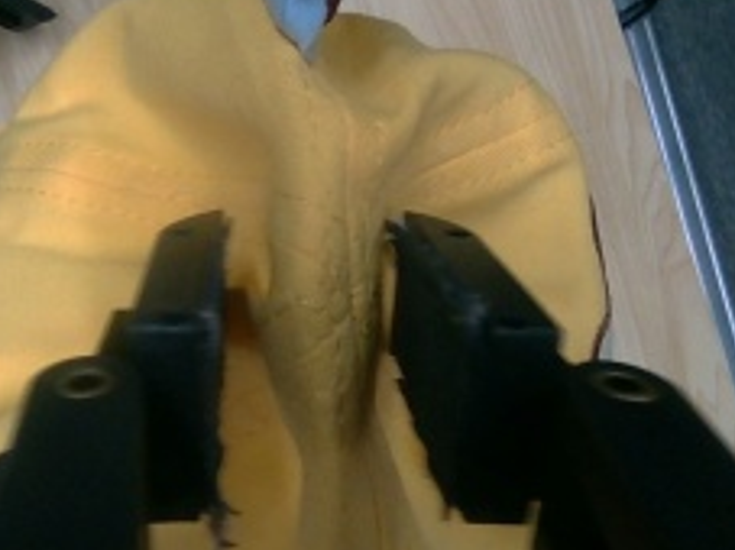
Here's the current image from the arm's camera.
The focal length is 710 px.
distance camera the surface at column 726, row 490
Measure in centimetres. About 6.3 cm
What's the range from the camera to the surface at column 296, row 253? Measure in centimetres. About 9.6 cm
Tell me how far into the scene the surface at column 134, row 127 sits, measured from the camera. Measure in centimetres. About 12.6 cm
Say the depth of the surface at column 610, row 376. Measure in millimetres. About 77 mm
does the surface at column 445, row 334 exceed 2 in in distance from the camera Yes
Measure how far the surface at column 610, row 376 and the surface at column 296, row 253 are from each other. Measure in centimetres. About 4.1 cm
